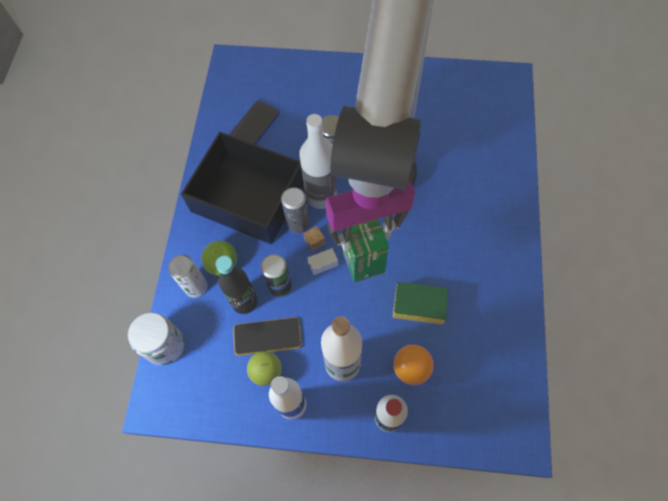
Operator: So how far away from us is the block at 314,238 in this picture? Report lengths in cm. A rough figure will do. Write numbers in words.
Robot: One hundred thirty centimetres
Operator: Straight-line distance, the can at 296,210 to the block at 314,238? Report lengths in cm. A rough figure will do. Write numbers in words.
Robot: Ten centimetres
Operator: Say the depth of the can at 296,210. Report lengths in cm. A rough figure will do. Write numbers in words.
Robot: One hundred twenty-three centimetres
